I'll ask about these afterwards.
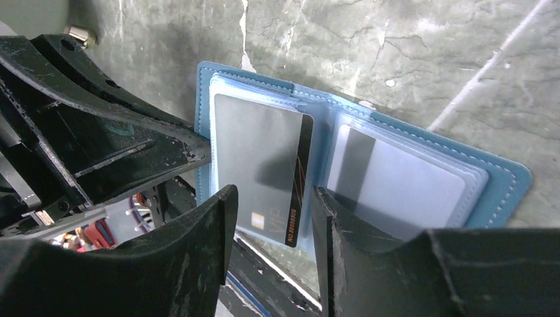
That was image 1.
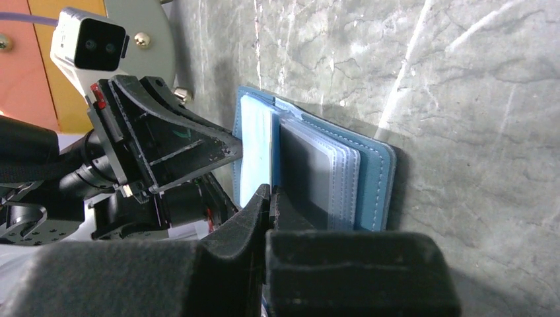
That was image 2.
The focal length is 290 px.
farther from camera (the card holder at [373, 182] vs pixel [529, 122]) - the card holder at [373, 182]
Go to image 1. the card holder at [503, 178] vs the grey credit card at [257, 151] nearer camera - the card holder
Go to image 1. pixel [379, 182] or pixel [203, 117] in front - pixel [379, 182]
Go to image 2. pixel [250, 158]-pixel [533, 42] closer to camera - pixel [533, 42]
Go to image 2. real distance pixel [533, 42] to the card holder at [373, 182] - 6.0 centimeters
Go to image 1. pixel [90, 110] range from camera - 15.2 centimeters
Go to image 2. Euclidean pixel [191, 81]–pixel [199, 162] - 24.7 centimeters
